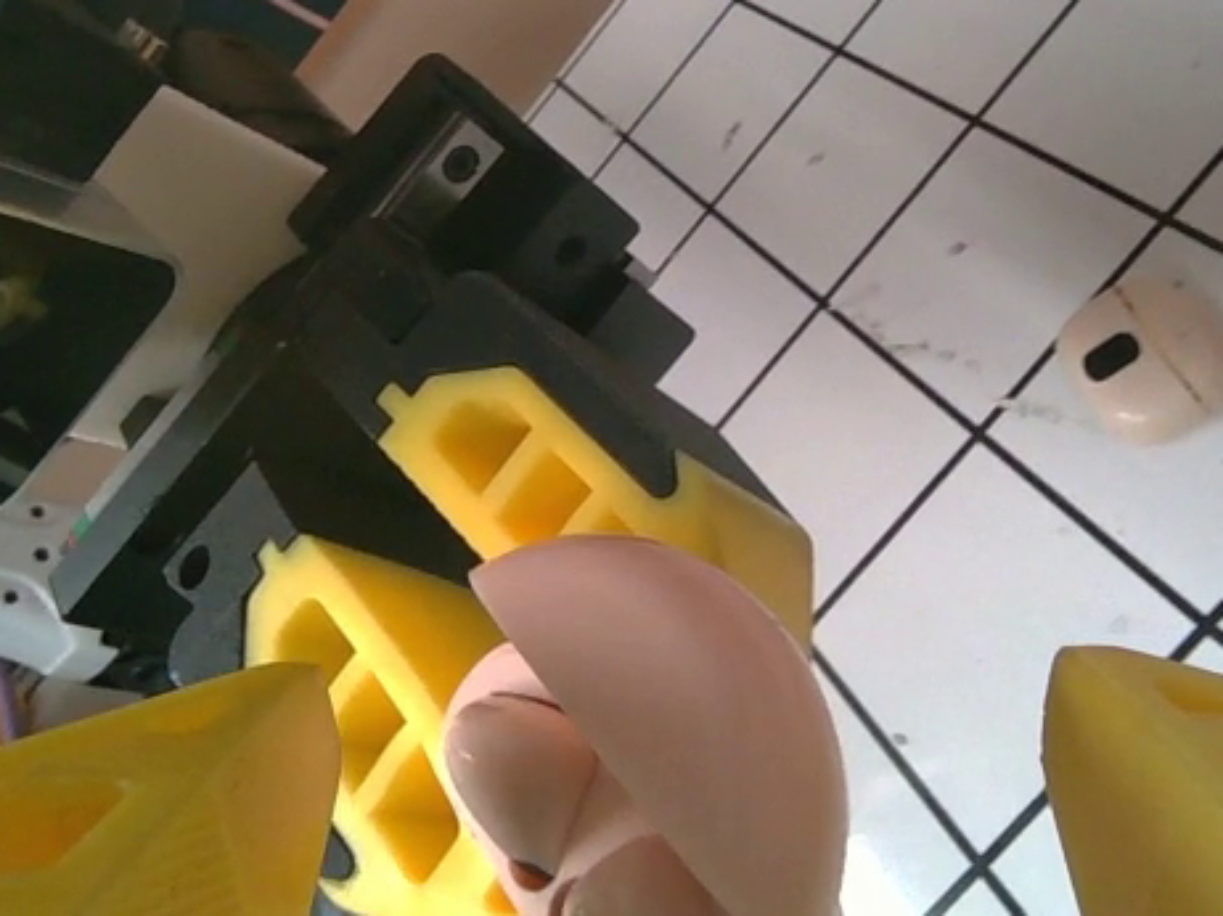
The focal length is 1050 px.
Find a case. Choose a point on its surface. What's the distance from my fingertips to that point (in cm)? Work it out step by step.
Where the fingertips would meet: pixel (684, 709), depth ≈ 9.3 cm
Case: pixel (663, 737), depth ≈ 8.5 cm
Forward = object depth − fingertip depth = 8.5 − 9.3 = -0.8 cm
Right of the fingertips ≈ -0.2 cm
Down from the fingertips ≈ -0.1 cm
Distance = √(forward² + right² + down²) = √((-0.8)² + (-0.2)² + (-0.1)²) = 0.8 cm
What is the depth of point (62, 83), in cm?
10.7
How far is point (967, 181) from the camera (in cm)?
43.1
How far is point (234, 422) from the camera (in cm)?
14.3
